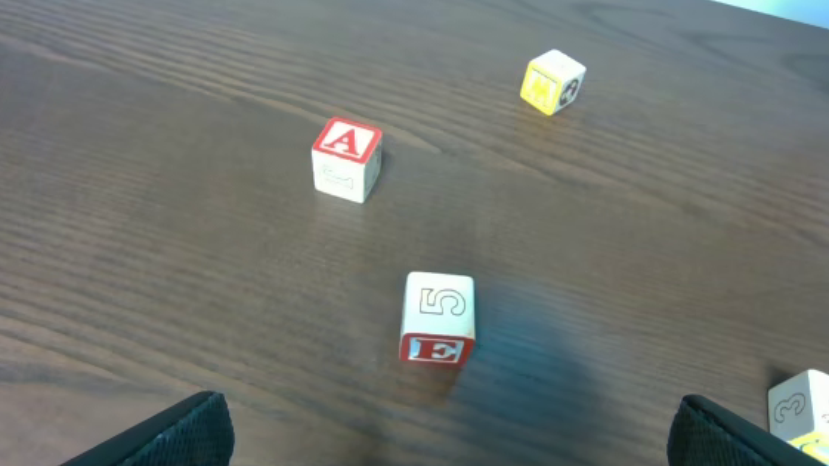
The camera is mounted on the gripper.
Q: In a mirrored, selfie-style preview of this shot, which way from the cube at pixel (x=438, y=324) is the drawing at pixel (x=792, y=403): right or left?
A: left
Q: Does nudging the drawing toward the right edge of the picture mean closing in on the cube at pixel (x=438, y=324) sideways?
A: no
Q: Sorting by position in the frame with the lowest in the image listed first, which of the block at pixel (x=822, y=410) or the cube at pixel (x=438, y=324) comes first?
A: the block
Q: If this picture were projected onto a translucent screen, which side would the block at pixel (x=822, y=410) be on for someone watching from behind it: left or right?
A: left
Q: Rejecting the object shown higher in the frame, which of the drawing or the cube at pixel (x=438, y=324) would be chosen?
A: the drawing
